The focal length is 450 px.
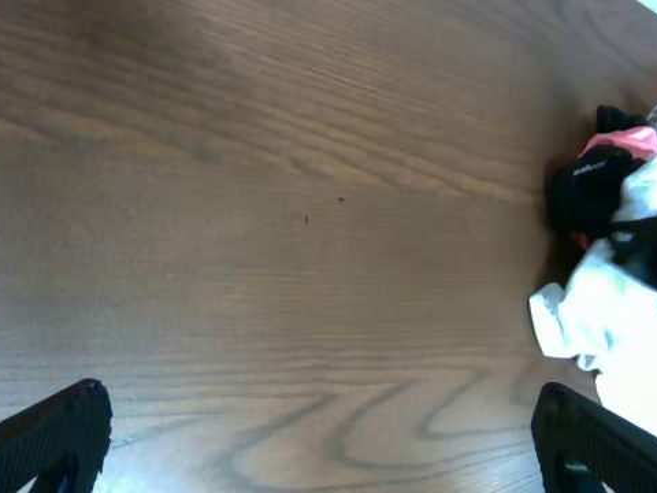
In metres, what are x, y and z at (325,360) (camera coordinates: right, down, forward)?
(-0.003, 0.093, 0.363)

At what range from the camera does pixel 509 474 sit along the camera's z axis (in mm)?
480

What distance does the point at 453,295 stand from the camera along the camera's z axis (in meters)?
0.45

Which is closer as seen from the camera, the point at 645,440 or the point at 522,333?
the point at 645,440

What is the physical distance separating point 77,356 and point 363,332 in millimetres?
219

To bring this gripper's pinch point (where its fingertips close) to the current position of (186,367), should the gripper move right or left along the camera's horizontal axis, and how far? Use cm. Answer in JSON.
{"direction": "left", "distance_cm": 9.4}

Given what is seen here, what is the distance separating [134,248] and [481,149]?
1.200 feet

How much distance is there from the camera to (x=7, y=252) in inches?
9.88

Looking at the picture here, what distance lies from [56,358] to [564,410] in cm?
27.6

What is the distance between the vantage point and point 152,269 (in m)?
0.29

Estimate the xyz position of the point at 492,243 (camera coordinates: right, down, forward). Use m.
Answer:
(0.176, -0.004, 0.483)

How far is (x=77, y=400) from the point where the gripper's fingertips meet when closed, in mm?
46

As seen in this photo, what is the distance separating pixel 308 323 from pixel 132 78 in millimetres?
219

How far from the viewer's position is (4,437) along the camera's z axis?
0.07 meters

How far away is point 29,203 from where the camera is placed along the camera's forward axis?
0.847 ft

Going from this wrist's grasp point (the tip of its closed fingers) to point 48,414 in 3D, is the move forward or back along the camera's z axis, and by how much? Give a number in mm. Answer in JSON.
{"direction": "back", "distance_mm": 21}

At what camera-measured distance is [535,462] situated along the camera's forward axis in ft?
1.66

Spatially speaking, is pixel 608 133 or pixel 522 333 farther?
pixel 608 133

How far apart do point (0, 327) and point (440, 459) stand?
37.9 centimetres

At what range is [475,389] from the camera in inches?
18.00

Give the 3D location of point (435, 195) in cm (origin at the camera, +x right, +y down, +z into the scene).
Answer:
(10.6, -5.1, 44.2)

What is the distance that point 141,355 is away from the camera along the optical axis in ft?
0.94

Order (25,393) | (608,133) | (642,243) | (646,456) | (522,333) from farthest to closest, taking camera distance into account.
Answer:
(608,133) > (522,333) > (642,243) > (25,393) > (646,456)

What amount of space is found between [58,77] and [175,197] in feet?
0.33

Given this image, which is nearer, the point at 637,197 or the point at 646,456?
the point at 646,456

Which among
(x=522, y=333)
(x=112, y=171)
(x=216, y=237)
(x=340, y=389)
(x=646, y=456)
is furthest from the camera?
(x=522, y=333)

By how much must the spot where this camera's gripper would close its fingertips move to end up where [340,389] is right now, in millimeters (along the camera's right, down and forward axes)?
(13, 85, 275)
